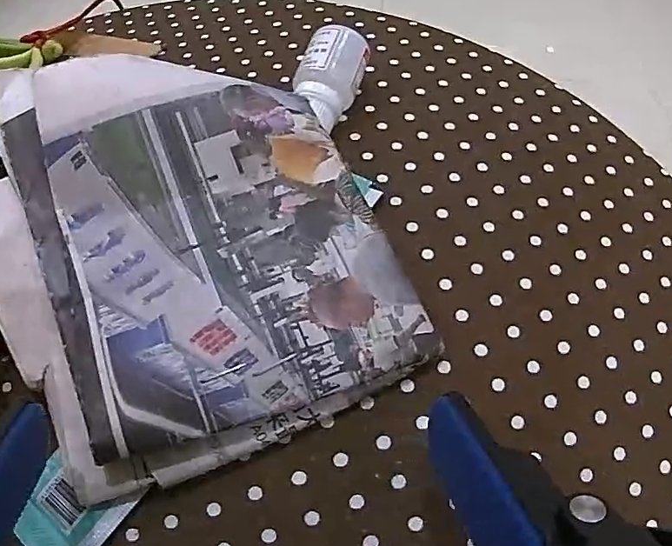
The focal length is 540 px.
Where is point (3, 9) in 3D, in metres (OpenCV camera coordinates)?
(-1.493, -1.246, 1.929)

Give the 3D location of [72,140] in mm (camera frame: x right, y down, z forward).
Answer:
(-72, -37, 133)

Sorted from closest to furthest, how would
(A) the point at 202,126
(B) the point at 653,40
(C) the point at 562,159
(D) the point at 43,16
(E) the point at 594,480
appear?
1. (E) the point at 594,480
2. (A) the point at 202,126
3. (C) the point at 562,159
4. (B) the point at 653,40
5. (D) the point at 43,16

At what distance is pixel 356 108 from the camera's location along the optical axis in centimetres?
19.4

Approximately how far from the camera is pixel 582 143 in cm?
17.9

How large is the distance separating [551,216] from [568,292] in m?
0.028

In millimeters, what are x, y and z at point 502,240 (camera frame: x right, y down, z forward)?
(51, -10, 159)

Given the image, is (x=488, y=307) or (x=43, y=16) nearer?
(x=488, y=307)

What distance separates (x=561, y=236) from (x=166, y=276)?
0.117 meters

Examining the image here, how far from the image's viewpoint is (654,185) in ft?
0.549

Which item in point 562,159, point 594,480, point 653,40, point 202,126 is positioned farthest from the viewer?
point 653,40

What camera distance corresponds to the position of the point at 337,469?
0.413ft

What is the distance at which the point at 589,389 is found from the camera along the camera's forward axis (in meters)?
0.132

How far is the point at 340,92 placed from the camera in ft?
0.606

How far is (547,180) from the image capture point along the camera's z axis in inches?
6.70

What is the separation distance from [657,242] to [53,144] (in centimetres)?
18.9

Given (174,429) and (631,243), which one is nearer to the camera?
(174,429)

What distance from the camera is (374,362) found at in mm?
135

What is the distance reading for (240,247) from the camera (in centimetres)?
13.0

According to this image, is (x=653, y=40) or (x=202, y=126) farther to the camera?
(x=653, y=40)

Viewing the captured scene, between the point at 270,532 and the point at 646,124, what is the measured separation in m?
1.455

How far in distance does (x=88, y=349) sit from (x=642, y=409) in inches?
5.77
